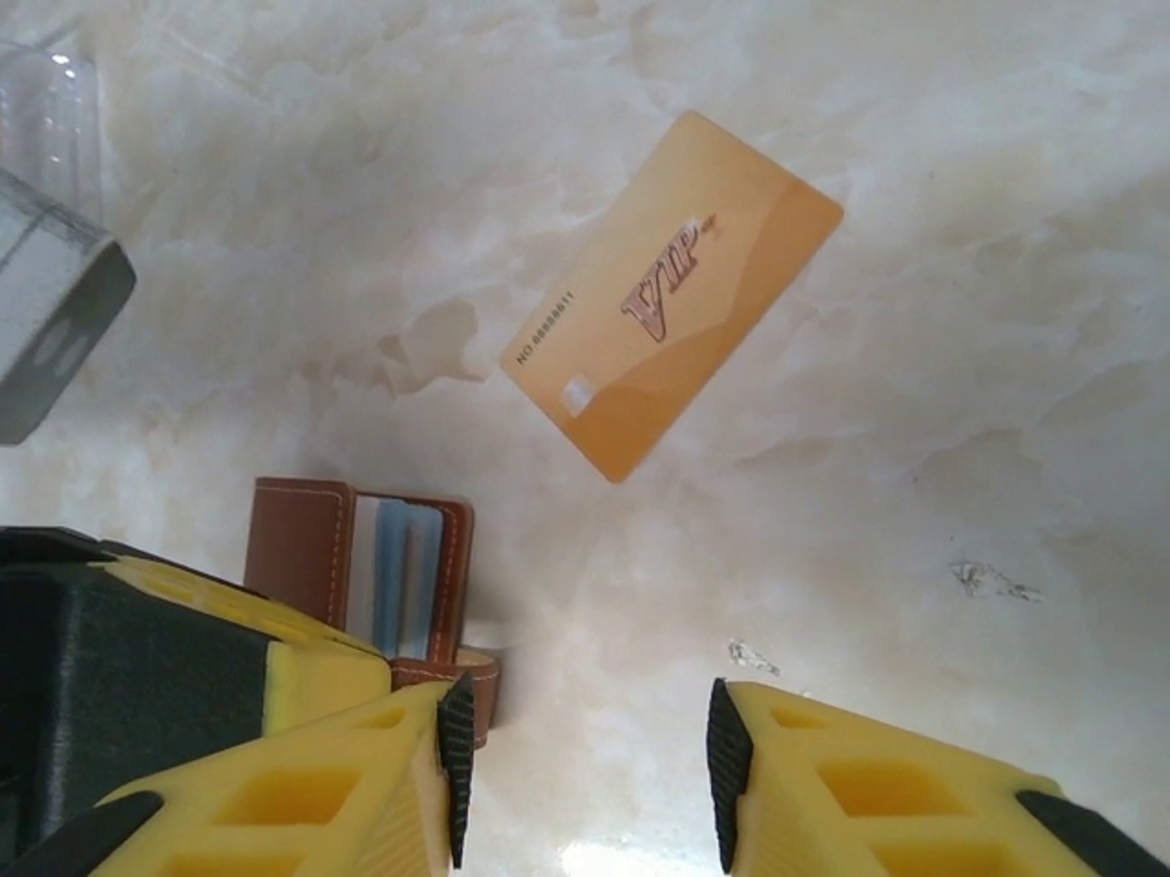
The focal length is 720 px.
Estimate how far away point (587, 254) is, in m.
0.197
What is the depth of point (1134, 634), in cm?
13.0
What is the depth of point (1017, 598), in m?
0.140
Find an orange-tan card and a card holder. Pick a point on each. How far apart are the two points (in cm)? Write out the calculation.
Orange-tan card: at (713, 227), depth ≈ 18.0 cm
Card holder: at (302, 516), depth ≈ 19.5 cm
Gap across the image ≈ 13.2 cm
Depth gap = 19.5 - 18.0 = 1.5 cm
Straight-line distance = √(gap across the image² + depth gap²) = √(13.2² + 1.5²) = 13.3 cm
